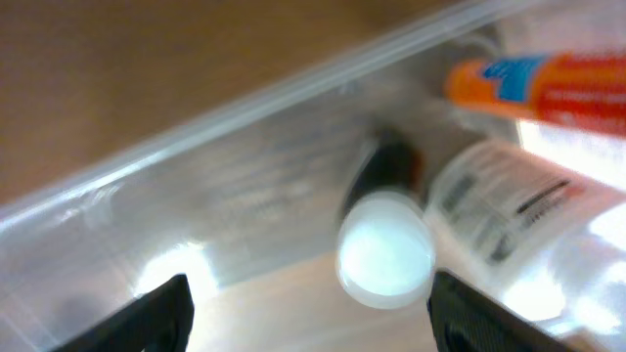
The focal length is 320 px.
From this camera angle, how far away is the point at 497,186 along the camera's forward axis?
15.5 centimetres

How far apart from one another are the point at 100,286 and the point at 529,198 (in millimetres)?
293

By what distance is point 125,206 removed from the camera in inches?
8.78

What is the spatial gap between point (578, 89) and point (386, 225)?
0.300 ft

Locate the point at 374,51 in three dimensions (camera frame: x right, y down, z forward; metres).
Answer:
(0.036, -0.074, 0.187)

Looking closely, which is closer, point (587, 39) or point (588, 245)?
point (588, 245)

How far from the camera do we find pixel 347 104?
0.198 m

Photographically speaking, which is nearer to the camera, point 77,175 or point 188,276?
point 77,175

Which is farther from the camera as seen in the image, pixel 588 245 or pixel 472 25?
pixel 472 25

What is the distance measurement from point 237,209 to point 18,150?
0.496ft

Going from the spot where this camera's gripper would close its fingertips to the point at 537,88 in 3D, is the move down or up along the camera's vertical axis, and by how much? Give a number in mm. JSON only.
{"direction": "up", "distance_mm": 67}

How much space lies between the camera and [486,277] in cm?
13.9

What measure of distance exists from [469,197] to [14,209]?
0.304 metres

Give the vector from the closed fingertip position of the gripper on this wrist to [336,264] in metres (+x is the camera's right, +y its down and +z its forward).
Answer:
(0.018, 0.031, 0.141)

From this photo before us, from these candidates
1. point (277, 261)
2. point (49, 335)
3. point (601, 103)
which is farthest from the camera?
point (49, 335)

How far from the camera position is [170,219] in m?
0.226

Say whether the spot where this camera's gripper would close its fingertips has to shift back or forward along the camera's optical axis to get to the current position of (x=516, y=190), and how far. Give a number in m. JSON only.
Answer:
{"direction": "forward", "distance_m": 0.049}

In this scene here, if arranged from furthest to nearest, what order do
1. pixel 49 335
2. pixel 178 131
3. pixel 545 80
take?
pixel 49 335 → pixel 178 131 → pixel 545 80

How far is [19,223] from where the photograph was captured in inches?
9.01

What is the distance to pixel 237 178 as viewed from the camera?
0.704ft

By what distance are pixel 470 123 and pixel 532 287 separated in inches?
4.41

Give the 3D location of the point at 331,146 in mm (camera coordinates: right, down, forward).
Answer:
(11, -20, 207)

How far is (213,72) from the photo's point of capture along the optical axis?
19.3 centimetres

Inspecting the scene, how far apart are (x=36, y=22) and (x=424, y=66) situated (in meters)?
0.231

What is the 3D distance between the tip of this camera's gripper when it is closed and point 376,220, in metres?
0.072

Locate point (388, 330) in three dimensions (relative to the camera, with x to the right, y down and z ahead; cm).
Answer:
(6.1, 12.4, 25.5)

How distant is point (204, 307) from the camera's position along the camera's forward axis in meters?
0.250
